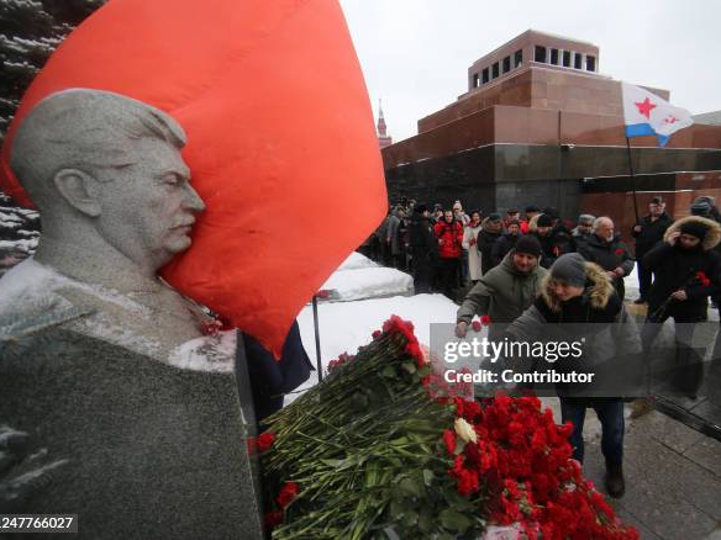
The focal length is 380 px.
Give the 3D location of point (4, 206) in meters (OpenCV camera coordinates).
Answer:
(-1.99, -0.36, 2.13)

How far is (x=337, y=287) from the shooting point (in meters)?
5.54

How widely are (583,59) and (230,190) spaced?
58.1ft

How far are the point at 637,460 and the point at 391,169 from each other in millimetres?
12416

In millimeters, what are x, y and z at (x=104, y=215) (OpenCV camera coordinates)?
(-742, -159, 1103)

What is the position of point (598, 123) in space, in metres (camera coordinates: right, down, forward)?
(5.73, -3.53, 9.15)

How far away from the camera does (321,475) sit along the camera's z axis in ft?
3.98

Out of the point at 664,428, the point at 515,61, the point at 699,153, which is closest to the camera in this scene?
the point at 664,428

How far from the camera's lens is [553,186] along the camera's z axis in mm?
8611

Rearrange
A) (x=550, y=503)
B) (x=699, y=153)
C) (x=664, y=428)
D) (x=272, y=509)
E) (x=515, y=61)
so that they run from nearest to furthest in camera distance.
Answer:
(x=550, y=503) → (x=272, y=509) → (x=664, y=428) → (x=699, y=153) → (x=515, y=61)

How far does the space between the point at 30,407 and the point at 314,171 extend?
1.00 m

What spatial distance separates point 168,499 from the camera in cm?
109

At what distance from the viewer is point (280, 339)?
1.21m

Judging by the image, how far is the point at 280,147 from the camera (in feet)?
3.96

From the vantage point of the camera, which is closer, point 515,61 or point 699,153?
point 699,153

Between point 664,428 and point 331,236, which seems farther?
point 664,428

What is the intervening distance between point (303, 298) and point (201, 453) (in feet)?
1.70

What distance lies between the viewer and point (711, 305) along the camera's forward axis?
17.8 ft

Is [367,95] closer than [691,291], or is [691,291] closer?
[367,95]

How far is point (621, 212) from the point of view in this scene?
8.01m

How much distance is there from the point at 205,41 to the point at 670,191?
9.33 metres

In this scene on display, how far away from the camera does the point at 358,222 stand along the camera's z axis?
4.19 ft

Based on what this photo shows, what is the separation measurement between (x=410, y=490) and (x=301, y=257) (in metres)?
0.75
